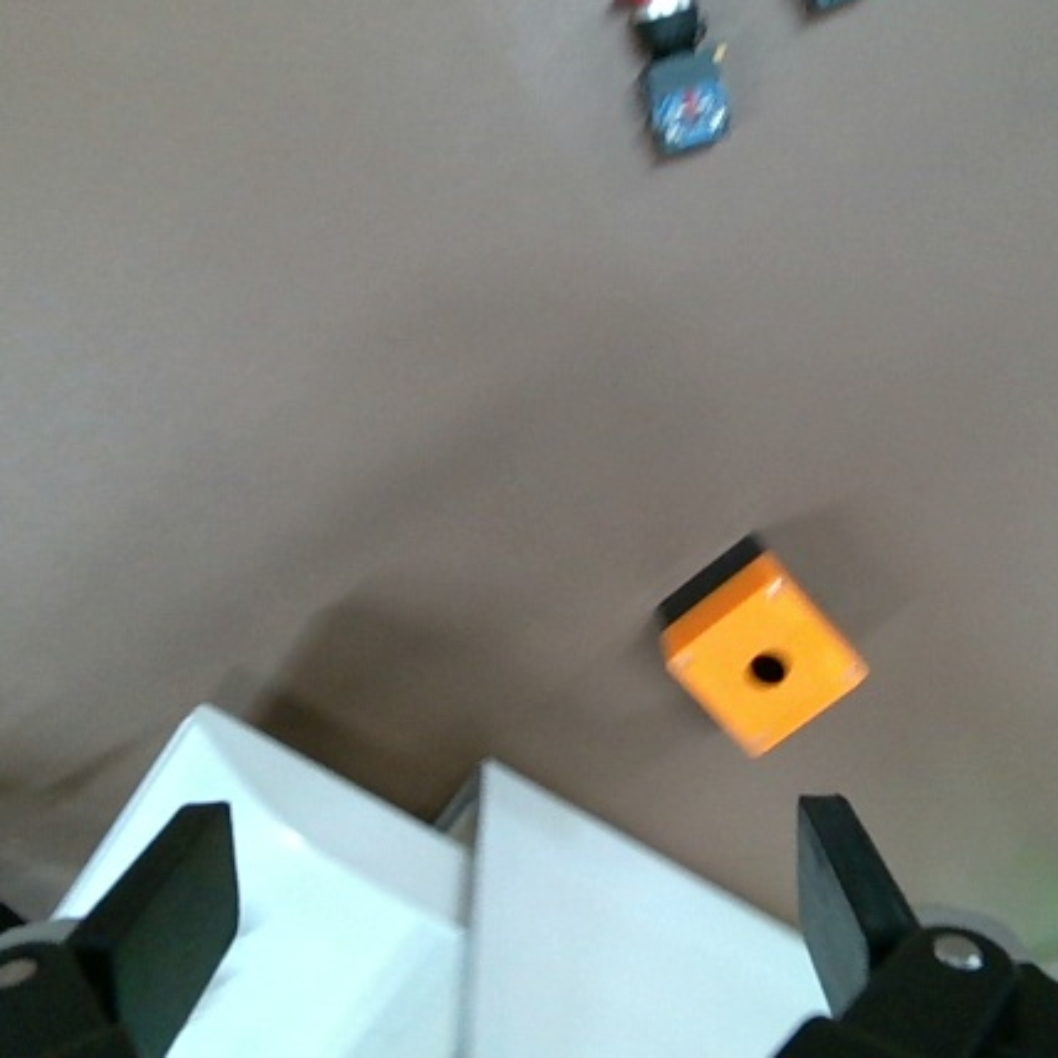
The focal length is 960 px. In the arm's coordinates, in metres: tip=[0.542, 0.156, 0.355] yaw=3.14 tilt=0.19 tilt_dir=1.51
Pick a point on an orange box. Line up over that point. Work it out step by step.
Orange box: at (752, 648)
Where the gripper would land: (558, 377)
Error right in the image ~ 0.098 m
Error up in the image ~ -0.130 m
Image right, in the arm's axes = (cos(yaw), sin(yaw)) = (cos(3.14), sin(3.14)) = (-1.000, 0.002)
Image up, in the arm's axes = (-sin(yaw), cos(yaw)) = (-0.002, -1.000)
Move = error right * image right + error up * image up = 0.098 * (-1.000, 0.002) + (-0.130) * (-0.002, -1.000) = (-0.098, 0.130) m
Target = tip + move = (0.542, 0.156) + (-0.098, 0.130) = (0.444, 0.286) m
Distance to move = sqrt((-0.098)**2 + 0.130**2) = 0.163 m
Lined up already (within 0.02 m)? 0.163 >= 0.02, so no
